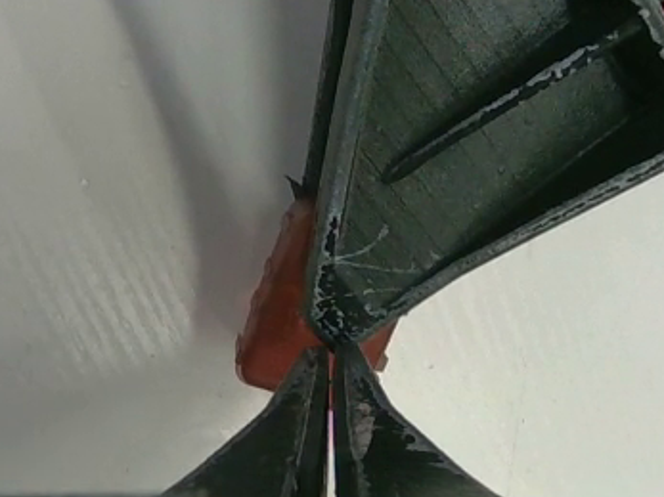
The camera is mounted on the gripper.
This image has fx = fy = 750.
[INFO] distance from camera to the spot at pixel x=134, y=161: 15.7 centimeters
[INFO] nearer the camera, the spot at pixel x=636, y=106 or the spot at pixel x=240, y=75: the spot at pixel x=636, y=106
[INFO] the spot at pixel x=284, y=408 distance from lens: 10.8 centimeters
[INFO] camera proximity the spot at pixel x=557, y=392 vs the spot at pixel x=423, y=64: the spot at pixel x=423, y=64
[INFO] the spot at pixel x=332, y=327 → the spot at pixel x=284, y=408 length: 3.6 centimeters
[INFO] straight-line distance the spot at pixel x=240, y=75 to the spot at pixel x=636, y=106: 8.7 centimeters
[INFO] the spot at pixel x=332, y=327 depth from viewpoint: 14.2 centimeters
